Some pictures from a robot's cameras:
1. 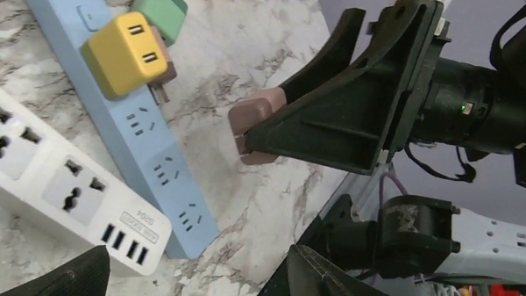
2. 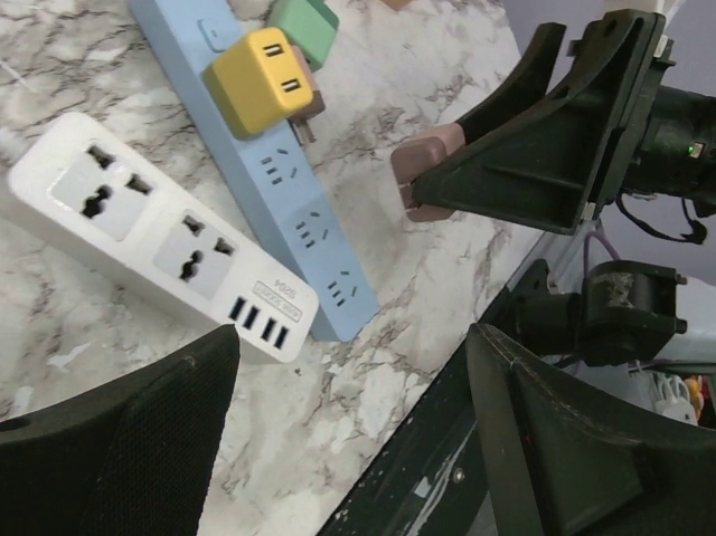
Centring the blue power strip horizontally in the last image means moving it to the right.
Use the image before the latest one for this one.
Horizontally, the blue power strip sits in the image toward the left.
